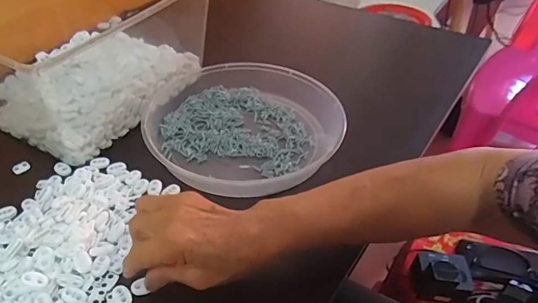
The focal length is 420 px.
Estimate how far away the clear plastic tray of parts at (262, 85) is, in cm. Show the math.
Edge pixels: (140, 130), (346, 130)
Physical span ~ 25.3 cm
Apparent span = 346 - 140 = 206 px
Distance = focal length * physical span / apparent span = 420 * 25.3 / 206 = 51.6 cm
